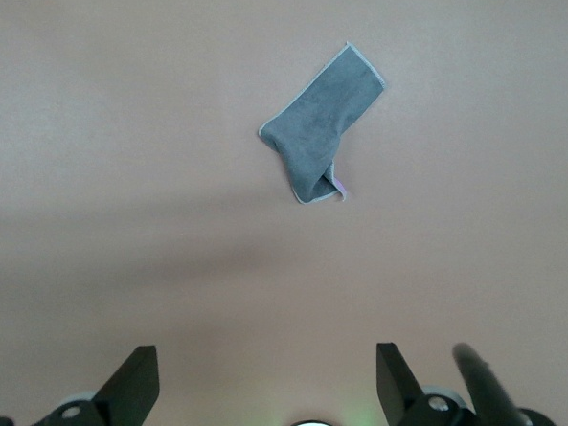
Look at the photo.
Looking through the camera, the towel near (325,125) is about 59.3 centimeters away.
As the crow flies, pixel (486,292) to the towel near (325,125) is 41.2 centimeters.
From the viewpoint of this photo, pixel (486,292) is 64.9 centimeters away.
Seen from the camera, pixel (517,75) lies at a depth of 56.8 centimeters.
